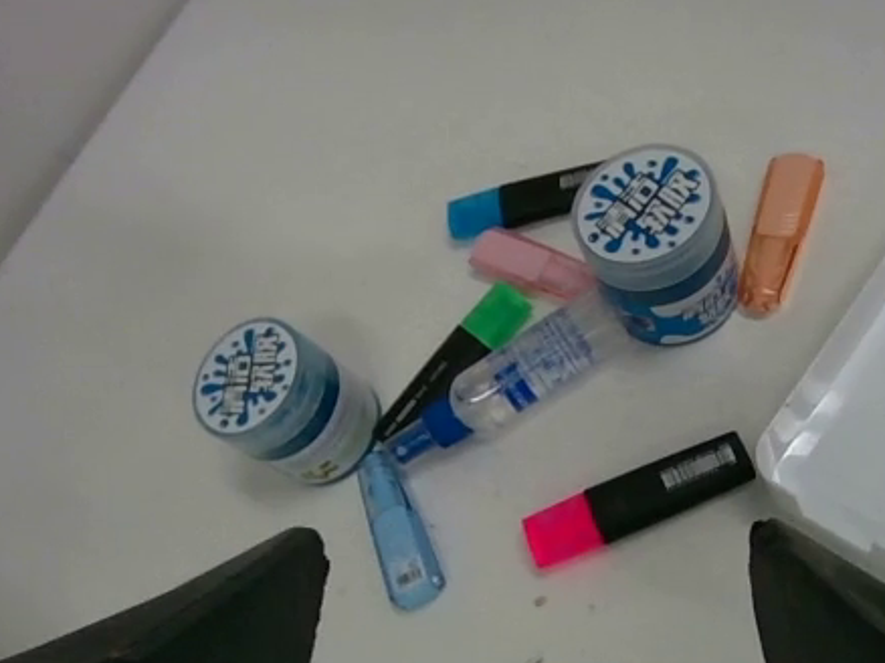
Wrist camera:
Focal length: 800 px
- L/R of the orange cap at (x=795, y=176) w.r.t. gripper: right
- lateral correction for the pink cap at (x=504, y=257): left
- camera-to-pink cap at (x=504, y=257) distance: 426 mm
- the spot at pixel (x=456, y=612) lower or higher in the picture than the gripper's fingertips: lower
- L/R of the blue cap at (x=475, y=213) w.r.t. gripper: left
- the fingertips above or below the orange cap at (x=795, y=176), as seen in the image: below
